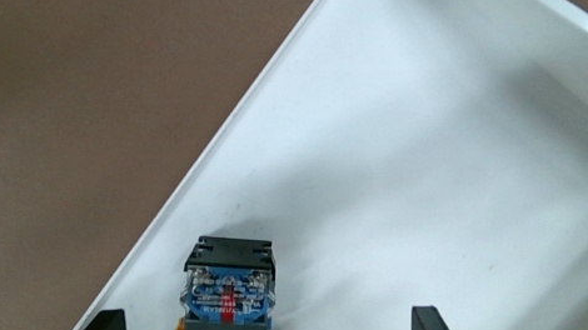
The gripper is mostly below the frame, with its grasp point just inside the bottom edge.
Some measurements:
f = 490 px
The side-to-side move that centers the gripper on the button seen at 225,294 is 1.9cm to the left.
